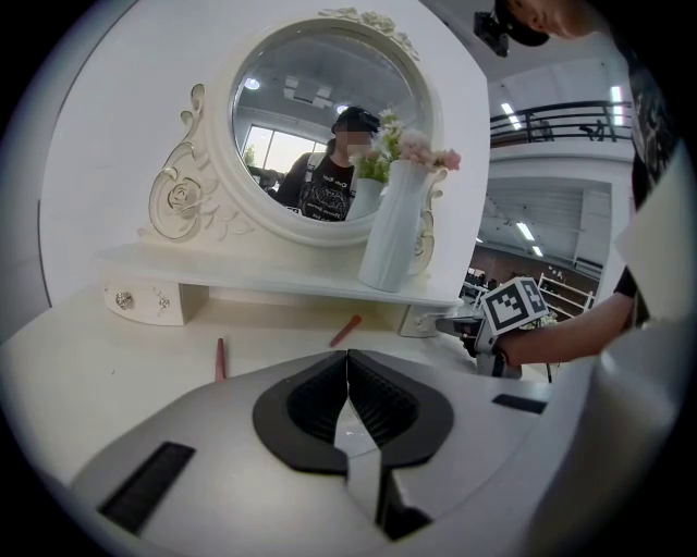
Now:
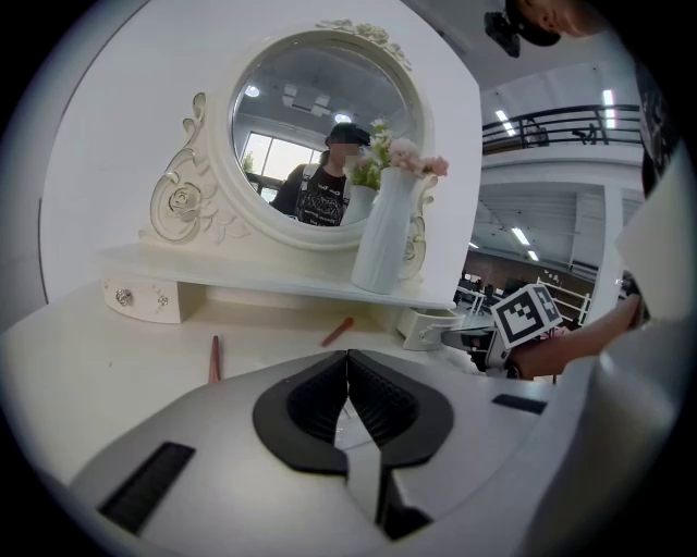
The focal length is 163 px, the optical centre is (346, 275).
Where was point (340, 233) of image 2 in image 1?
[346, 228]
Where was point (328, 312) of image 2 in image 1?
[335, 311]
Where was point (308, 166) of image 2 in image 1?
[313, 155]
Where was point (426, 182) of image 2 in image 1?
[435, 175]
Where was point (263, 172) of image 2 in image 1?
[264, 165]
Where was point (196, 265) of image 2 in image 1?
[197, 265]
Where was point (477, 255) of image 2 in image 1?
[482, 249]
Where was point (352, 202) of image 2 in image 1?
[358, 196]
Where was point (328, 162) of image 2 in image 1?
[334, 151]
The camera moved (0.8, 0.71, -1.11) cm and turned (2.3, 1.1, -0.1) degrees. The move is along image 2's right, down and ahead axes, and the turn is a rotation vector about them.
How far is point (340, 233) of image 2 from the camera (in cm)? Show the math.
In image 1: (346, 228)
Lens distortion: small
Corrected for the turn = (346, 228) rotated by (-2.3, -1.1, 0.1) degrees = (343, 235)
Shift in x = 343 - 340 = 3 px, too small to triangulate
Estimated depth ≈ 33.1 cm
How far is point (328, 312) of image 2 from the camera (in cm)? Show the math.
In image 1: (335, 311)
Lens distortion: small
Corrected for the turn = (335, 311) rotated by (-2.3, -1.1, 0.1) degrees = (332, 318)
Shift in y = 318 - 312 = 6 px, too small to triangulate
Estimated depth ≈ 36.6 cm
